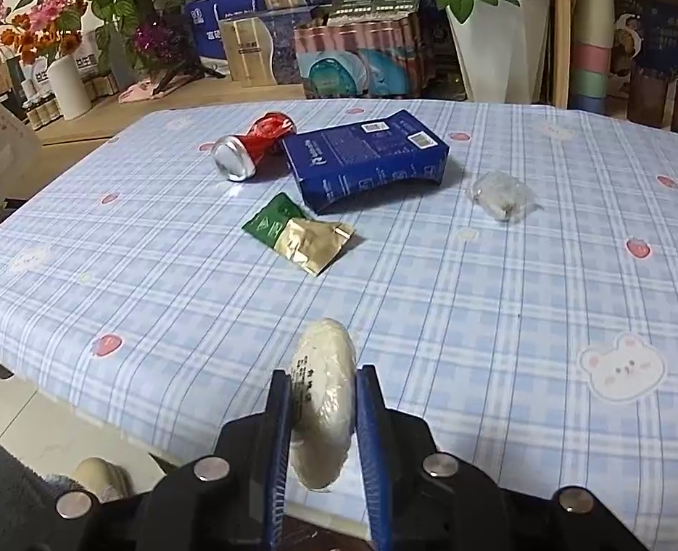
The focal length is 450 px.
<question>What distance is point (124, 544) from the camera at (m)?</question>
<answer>Close to 0.06 metres.</answer>
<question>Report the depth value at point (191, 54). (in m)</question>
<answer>1.07 metres or so.</answer>
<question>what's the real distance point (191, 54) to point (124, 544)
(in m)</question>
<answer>Roughly 1.25 metres in a straight line.</answer>
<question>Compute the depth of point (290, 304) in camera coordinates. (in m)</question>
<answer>It's roughly 0.34 metres from the lens.</answer>
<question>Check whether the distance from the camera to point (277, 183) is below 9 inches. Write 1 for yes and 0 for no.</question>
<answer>0</answer>
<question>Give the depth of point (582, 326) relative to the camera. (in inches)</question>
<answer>Around 11 inches.</answer>
